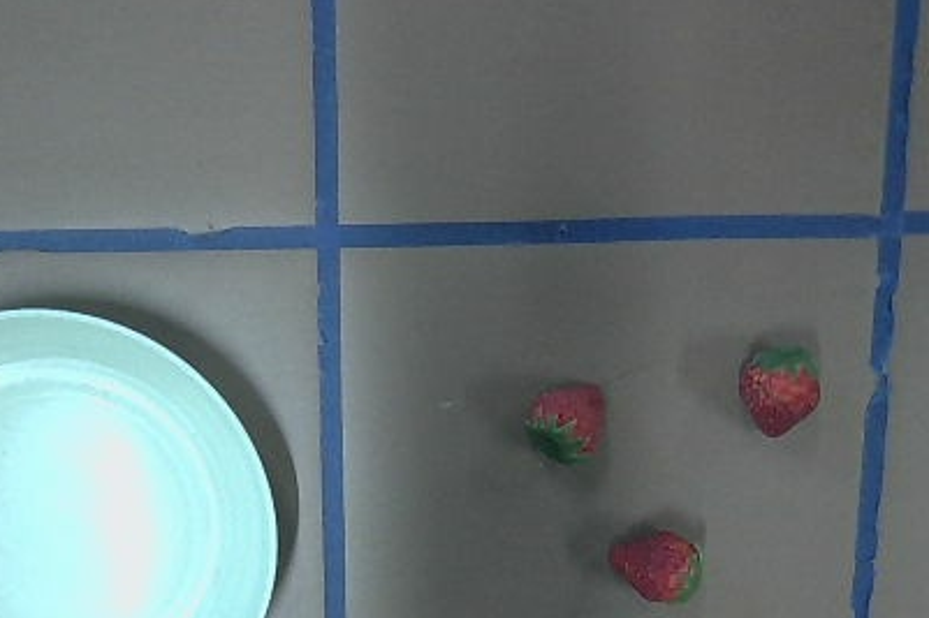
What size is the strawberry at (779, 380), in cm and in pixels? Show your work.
Actual size ≈ 3.7 cm
Edge pixels: (779, 348), (779, 436)
Size in the image = 436 - 348 = 88 px
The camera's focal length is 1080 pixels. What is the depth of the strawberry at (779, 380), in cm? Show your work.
Distance = focal length * actual size / size in the image = 1080 * 3.7 / 88 = 45.4 cm
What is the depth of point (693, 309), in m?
0.463
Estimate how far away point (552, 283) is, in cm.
46.1
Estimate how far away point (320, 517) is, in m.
0.483
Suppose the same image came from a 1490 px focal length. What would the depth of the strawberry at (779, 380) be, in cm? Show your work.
Distance = focal length * actual size / size in the image = 1490 * 3.7 / 88 = 62.6 cm
